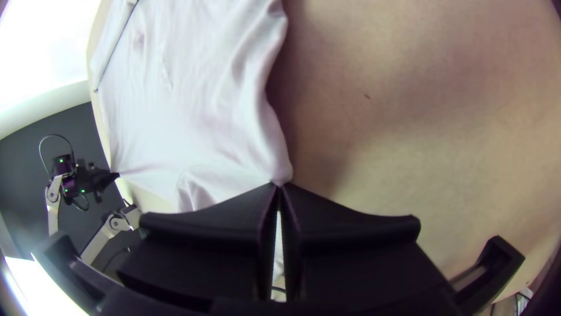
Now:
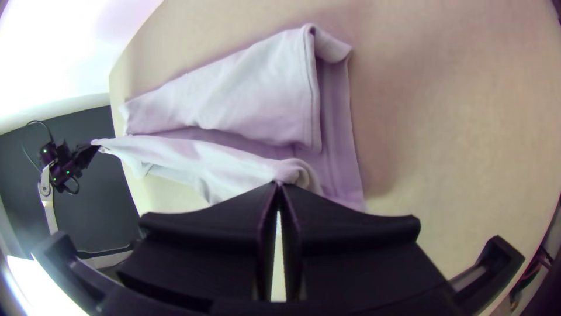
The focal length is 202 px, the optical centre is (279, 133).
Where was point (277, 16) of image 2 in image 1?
out of view
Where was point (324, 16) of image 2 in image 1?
out of view
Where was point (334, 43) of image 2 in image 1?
out of view
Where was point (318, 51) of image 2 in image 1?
out of view
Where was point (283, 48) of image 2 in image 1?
out of view
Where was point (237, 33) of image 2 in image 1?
out of view
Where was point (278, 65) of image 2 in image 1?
out of view
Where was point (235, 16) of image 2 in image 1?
out of view
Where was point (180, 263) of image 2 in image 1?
on the gripper
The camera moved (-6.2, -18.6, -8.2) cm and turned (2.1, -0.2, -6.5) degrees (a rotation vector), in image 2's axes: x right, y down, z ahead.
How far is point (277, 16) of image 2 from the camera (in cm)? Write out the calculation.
Same point in image 1: out of view, so can't triangulate
Estimated depth: about 18.3 cm
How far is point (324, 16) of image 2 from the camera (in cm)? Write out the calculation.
Same point in image 1: out of view, so can't triangulate
Estimated depth: about 16.0 cm
